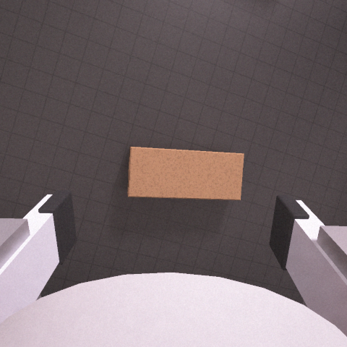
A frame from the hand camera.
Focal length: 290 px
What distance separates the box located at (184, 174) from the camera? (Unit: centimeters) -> 22.1
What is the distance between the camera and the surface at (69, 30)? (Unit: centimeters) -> 21.8
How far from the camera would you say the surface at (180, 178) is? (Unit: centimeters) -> 22.1
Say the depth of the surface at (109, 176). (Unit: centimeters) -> 23.2
